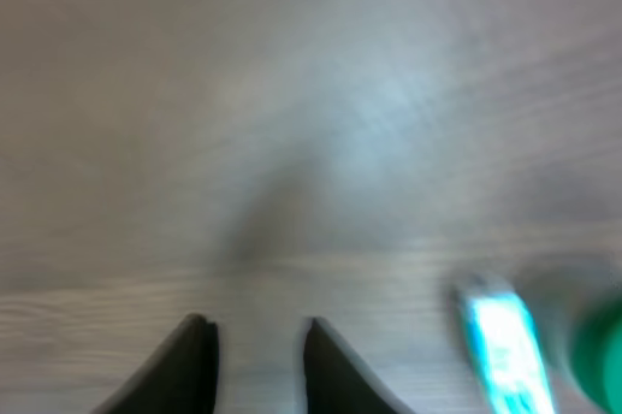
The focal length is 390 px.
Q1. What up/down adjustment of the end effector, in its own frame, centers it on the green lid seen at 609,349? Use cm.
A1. Down: 5.7 cm.

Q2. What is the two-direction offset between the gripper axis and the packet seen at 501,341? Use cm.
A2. Right: 13.1 cm and down: 8.6 cm.

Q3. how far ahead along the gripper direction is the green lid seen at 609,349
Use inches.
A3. Roughly 1.9 in.

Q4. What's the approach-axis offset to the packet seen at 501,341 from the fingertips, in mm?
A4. Roughly 80 mm.

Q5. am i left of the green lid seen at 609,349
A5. Yep.

